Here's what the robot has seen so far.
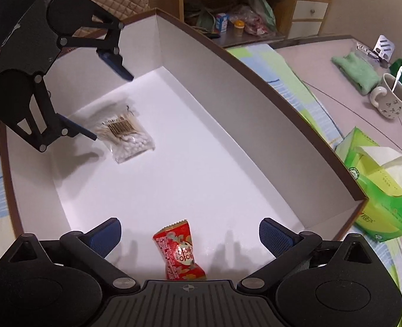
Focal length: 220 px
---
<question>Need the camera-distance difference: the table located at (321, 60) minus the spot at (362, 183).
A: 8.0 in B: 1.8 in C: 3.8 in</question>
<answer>A</answer>
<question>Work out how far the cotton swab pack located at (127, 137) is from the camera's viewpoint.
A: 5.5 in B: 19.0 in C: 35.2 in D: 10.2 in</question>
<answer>D</answer>
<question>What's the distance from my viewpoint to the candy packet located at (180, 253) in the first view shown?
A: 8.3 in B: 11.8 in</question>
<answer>A</answer>
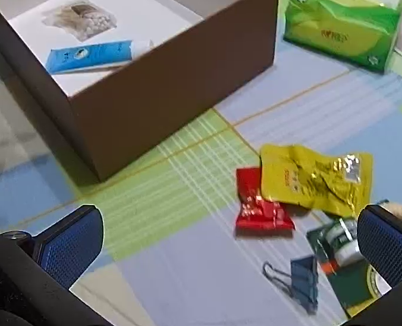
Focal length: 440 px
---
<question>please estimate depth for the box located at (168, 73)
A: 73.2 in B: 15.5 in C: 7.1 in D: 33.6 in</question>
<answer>B</answer>
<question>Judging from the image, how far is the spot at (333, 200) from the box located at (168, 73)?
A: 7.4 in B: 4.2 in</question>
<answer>A</answer>
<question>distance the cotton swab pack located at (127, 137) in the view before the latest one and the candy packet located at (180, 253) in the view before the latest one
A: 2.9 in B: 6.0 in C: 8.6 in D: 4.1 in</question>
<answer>B</answer>
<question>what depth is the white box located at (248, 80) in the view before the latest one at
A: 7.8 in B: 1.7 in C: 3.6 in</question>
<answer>A</answer>
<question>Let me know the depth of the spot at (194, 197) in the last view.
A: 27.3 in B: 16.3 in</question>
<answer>B</answer>
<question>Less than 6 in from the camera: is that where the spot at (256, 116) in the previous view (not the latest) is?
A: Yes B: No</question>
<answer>B</answer>
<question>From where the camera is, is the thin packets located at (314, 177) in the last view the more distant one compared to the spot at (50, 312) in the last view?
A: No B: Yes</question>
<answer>B</answer>
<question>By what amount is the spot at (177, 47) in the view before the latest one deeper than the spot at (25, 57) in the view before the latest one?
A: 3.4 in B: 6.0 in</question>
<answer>B</answer>
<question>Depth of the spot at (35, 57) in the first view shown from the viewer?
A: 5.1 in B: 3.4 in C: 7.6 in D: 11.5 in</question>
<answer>A</answer>
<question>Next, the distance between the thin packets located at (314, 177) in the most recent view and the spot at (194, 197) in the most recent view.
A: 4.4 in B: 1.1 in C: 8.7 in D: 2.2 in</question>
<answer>A</answer>
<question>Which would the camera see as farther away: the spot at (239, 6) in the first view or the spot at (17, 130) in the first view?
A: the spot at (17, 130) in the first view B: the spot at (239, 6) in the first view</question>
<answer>B</answer>
